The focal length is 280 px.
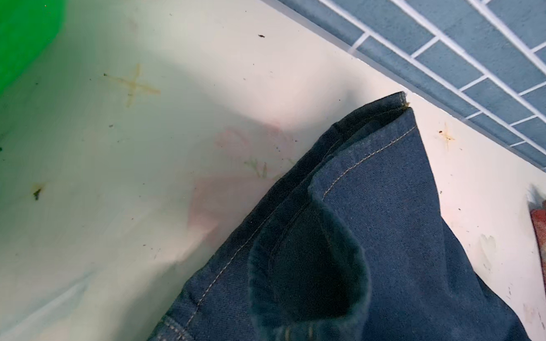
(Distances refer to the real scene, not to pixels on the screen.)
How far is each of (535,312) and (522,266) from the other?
5.6cm

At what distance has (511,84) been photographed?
31.2 cm

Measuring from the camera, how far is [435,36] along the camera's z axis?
0.281 meters

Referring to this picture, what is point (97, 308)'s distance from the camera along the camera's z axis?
15.3cm

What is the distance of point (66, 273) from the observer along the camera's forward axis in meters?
0.153

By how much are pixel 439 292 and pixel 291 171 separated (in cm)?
14.6

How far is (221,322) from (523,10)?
0.353 metres

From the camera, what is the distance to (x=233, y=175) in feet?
0.660

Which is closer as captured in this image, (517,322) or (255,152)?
(255,152)

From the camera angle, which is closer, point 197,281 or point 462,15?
point 197,281

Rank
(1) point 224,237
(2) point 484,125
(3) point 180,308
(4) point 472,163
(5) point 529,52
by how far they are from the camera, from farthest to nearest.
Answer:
(2) point 484,125 > (4) point 472,163 > (5) point 529,52 > (1) point 224,237 > (3) point 180,308

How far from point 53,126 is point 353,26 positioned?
0.268m

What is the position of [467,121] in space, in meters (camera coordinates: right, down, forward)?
(0.291, -0.067, 0.383)

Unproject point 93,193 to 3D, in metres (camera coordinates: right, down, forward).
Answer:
(-0.097, 0.012, 0.168)

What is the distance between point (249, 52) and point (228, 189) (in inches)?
4.32

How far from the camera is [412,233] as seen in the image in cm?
18.6

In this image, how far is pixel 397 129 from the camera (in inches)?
7.47

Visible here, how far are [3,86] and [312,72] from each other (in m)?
0.199

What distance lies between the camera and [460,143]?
1.082 ft

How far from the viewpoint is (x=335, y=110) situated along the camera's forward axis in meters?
0.257

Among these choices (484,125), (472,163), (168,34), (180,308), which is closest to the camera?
(180,308)

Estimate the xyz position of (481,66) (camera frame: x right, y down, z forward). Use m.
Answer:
(0.244, -0.113, 0.302)

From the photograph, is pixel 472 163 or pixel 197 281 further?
pixel 472 163
